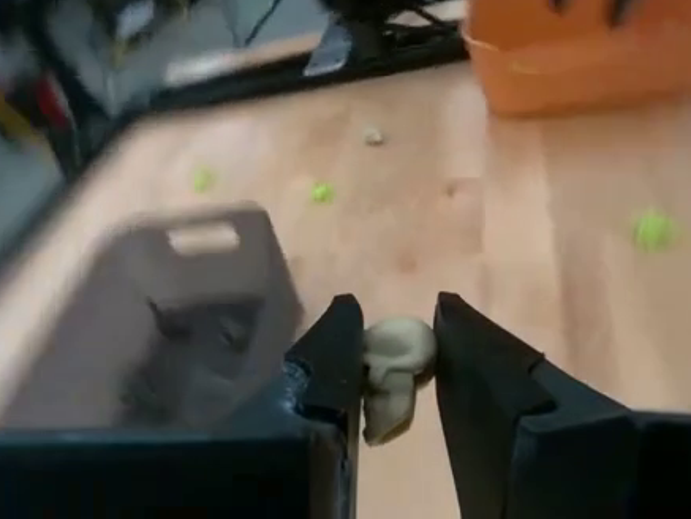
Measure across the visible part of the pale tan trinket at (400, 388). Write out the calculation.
Physical span ≈ 2.0 cm
Edges: (400, 318), (400, 434)
Span in pixels = 434 - 318 = 116 px
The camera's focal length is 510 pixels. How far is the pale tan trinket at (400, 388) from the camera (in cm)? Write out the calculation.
Distance from the camera = focal length * physical span / span in pixels = 510 * 2.0 / 116 = 8.8 cm
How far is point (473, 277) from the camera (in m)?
0.348
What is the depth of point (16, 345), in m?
0.453
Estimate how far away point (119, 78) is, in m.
3.549
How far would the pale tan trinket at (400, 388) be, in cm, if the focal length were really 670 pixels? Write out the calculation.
Distance from the camera = focal length * physical span / span in pixels = 670 * 2.0 / 116 = 11.6 cm
